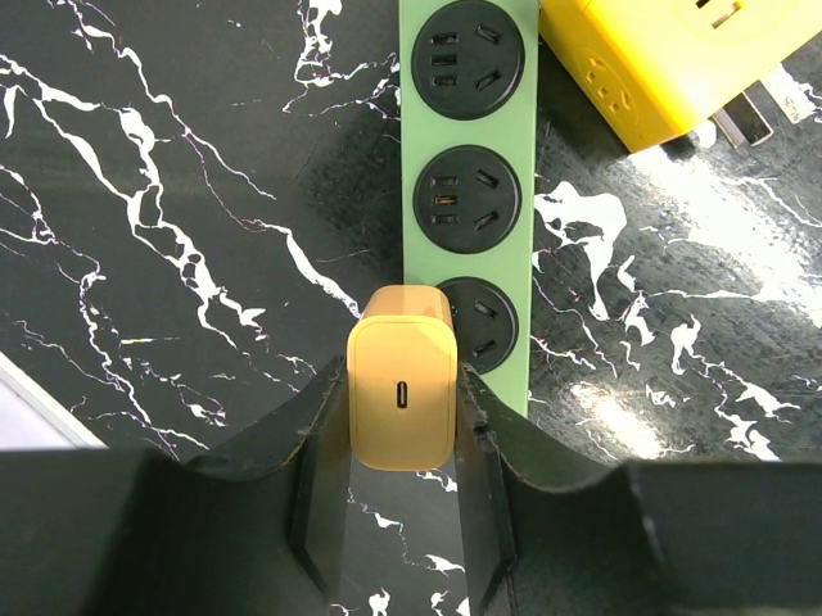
**Question:** Determine whether the yellow cube adapter at (403, 359) is narrower than 2 inches.
**Answer:** Yep

**Question:** How long is the yellow cube adapter at (403, 359) physically?
**Answer:** Roughly 2.1 inches

**Question:** Could you estimate how far the teal socket strip is from the camera?
**Answer:** Roughly 6.4 inches

**Question:** What depth does the camera see the yellow cube adapter at (403, 359) at?
**Answer:** Roughly 4.9 inches

